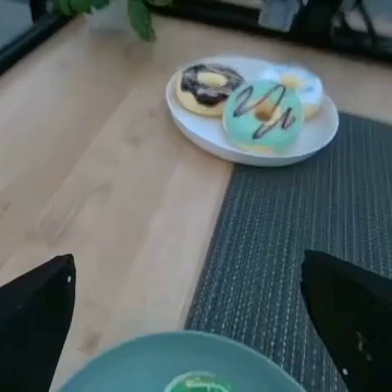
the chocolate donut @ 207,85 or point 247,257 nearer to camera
I'd say point 247,257.
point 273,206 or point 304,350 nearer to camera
I'd say point 304,350.
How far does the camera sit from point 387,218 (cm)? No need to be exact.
Estimated at 36 cm.
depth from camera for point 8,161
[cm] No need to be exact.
That's 33 cm.
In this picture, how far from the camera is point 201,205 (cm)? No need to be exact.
It's about 34 cm away.
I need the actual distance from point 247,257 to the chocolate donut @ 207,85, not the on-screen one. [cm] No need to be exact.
Just about 21 cm.
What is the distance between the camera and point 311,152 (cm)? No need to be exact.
Roughly 37 cm.
